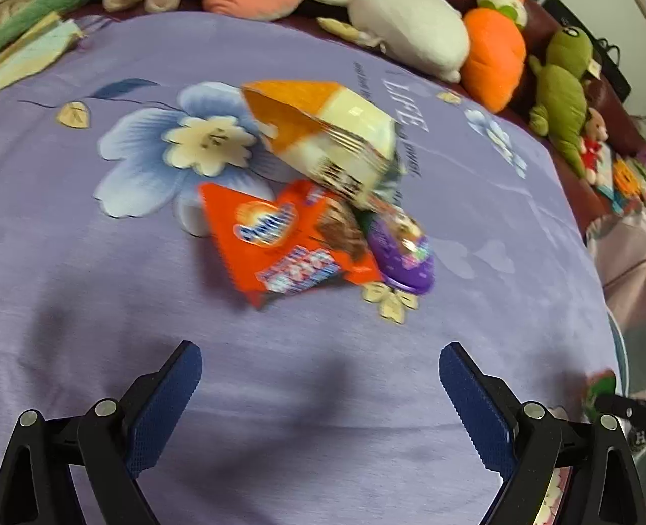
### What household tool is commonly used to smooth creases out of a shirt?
An iron

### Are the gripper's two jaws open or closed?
Open, with a wide gap

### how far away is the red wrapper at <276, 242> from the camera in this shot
138mm

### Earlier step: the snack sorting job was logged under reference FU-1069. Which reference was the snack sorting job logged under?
It was logged under reference FU-1069.

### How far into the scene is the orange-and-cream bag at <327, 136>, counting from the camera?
147mm

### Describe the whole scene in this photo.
A few colourful snack packets sit together on a purple, flower-printed fabric. Soft toys are lined up along the far edge, and the two dark jaws of a gripper reach in from the bottom.

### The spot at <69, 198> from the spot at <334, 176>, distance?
166mm

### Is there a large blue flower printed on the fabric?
Yes, a large blue flower with a pale centre is printed on it.

